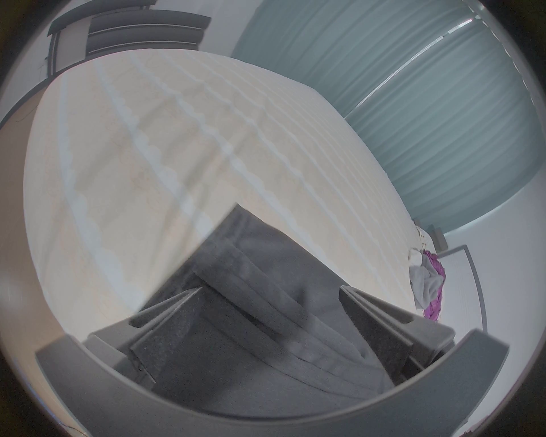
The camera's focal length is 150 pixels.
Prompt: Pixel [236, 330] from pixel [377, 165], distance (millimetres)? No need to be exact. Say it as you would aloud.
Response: one thousand one hundred eleven millimetres

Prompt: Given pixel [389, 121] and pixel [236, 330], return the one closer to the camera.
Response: pixel [236, 330]

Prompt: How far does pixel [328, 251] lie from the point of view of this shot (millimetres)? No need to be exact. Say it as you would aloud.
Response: one hundred eighty-seven millimetres

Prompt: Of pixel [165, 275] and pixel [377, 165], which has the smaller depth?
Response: pixel [165, 275]

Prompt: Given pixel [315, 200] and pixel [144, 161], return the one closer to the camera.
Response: pixel [144, 161]

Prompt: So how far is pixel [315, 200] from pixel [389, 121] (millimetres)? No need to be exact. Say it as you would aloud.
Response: one thousand four hundred eighty millimetres

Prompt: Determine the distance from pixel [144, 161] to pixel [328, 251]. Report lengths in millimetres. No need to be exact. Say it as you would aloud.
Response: two hundred twenty-eight millimetres

